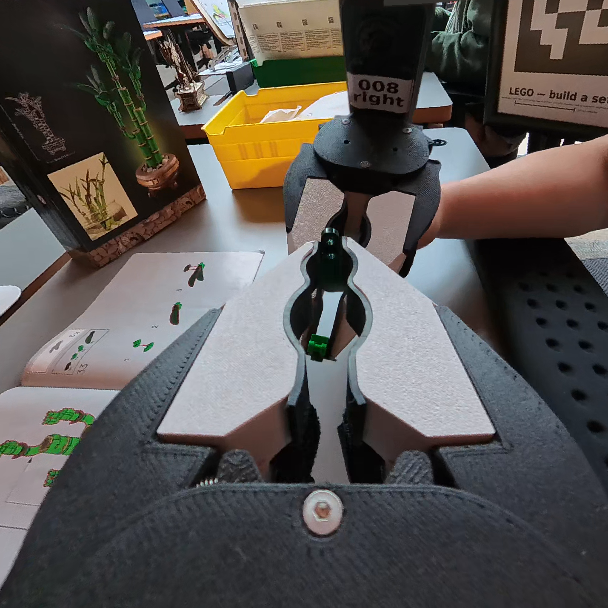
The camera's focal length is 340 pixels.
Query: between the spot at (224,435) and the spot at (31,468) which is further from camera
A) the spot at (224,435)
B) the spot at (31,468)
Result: B
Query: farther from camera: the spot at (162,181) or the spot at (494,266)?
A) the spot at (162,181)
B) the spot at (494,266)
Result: A
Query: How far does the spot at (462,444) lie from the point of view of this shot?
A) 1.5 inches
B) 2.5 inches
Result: B
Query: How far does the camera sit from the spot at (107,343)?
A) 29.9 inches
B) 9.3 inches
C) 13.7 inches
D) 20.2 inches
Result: C
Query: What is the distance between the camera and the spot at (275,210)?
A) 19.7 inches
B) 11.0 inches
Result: A
